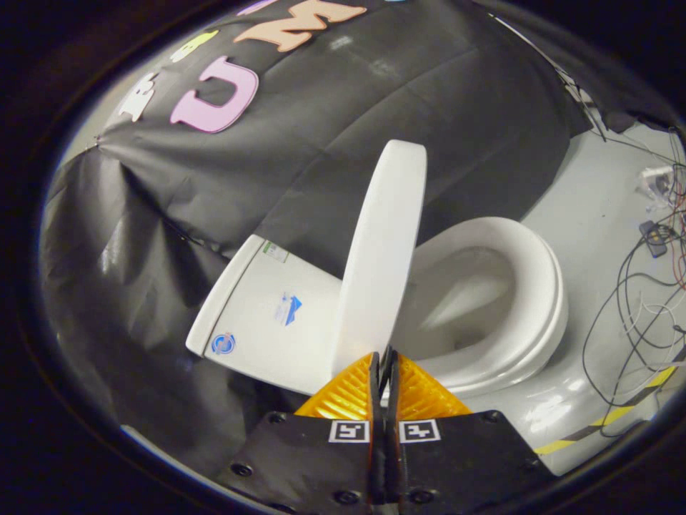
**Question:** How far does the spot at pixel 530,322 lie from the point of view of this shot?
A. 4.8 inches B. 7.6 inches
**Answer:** B

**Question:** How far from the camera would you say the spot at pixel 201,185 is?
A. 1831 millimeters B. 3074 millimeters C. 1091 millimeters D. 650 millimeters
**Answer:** D

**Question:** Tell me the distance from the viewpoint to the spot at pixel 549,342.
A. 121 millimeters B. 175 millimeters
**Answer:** B

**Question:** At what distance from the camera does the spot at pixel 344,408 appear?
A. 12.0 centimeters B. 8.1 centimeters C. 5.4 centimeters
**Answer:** B

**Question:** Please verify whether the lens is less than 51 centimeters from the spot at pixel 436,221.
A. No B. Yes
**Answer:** A

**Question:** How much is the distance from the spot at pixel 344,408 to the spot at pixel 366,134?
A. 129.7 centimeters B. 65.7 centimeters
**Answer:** B

